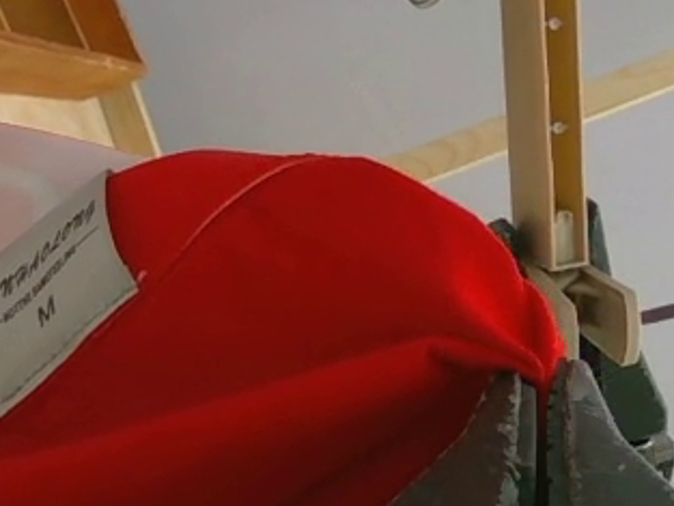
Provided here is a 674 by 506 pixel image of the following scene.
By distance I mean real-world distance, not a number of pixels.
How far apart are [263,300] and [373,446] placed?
0.03 metres

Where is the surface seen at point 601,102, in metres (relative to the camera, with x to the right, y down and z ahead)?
(0.171, -0.098, 0.585)

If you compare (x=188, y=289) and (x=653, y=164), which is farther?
(x=653, y=164)

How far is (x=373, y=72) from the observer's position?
722 millimetres

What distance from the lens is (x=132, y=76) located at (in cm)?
61.6

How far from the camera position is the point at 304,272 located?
0.16 meters

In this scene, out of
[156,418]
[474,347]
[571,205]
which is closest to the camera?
[474,347]

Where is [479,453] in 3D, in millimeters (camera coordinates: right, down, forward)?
(16, 22, 100)

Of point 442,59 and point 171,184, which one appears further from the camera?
point 442,59

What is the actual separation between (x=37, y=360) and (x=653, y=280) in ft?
2.01

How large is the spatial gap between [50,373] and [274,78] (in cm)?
58.0

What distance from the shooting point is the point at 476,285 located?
0.14 m

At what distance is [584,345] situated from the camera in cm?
27.1

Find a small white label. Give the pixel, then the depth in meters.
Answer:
(50,296), 0.179 meters

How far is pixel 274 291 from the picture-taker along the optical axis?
0.16 meters

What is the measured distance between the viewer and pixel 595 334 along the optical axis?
26.5cm

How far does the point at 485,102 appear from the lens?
0.71 m
